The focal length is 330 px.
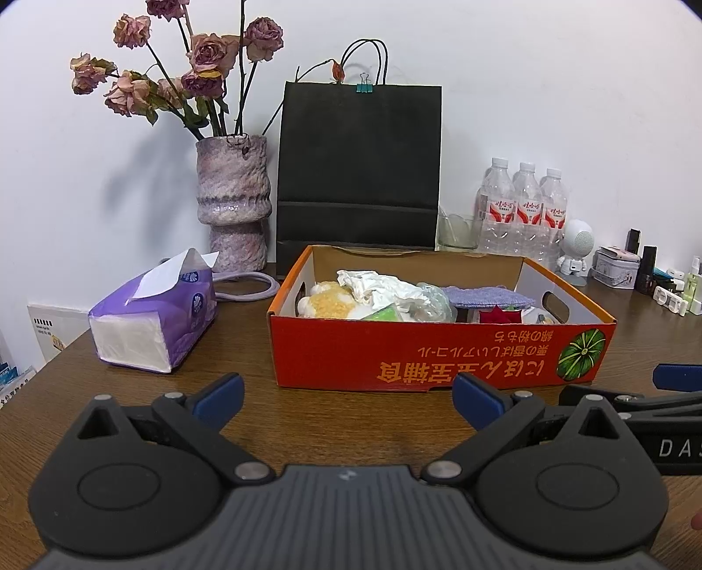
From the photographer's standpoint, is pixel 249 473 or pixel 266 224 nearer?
pixel 249 473

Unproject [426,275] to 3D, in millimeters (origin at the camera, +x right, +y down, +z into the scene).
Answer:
(113, -27, 469)

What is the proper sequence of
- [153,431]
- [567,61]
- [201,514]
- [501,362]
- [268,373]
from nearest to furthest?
[201,514]
[153,431]
[501,362]
[268,373]
[567,61]

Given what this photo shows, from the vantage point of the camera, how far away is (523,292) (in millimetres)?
450

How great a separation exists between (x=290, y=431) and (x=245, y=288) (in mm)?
315

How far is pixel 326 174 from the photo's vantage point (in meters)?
0.488

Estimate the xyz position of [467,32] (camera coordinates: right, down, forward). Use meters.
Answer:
(0.238, -0.526, 0.466)

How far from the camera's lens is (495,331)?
245 mm

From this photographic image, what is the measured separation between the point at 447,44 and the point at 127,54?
0.723 m

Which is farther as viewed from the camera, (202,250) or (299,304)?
(202,250)

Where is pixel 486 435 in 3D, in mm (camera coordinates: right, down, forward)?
(34, 35, 71)

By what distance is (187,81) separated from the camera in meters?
0.344

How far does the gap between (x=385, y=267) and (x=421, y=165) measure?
17.2 centimetres

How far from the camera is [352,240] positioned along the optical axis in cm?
52.3

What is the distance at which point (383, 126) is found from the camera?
0.462m

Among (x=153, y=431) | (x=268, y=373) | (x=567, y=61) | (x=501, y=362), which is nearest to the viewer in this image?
(x=153, y=431)

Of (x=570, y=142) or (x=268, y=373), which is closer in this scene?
(x=268, y=373)

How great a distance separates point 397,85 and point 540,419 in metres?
0.515

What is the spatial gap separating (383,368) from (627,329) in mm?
435

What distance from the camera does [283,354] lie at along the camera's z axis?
26.1 centimetres

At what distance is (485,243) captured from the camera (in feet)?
1.909

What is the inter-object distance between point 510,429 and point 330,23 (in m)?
0.695

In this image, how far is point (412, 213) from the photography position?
1.639 ft
